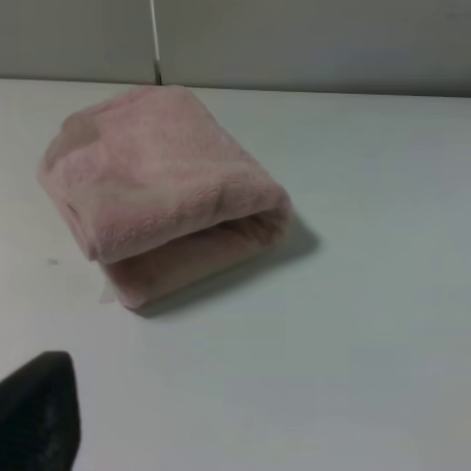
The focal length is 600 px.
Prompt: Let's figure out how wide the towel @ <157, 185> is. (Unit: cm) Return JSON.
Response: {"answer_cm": 15.2}

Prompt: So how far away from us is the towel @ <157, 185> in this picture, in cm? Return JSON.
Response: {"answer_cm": 45.2}

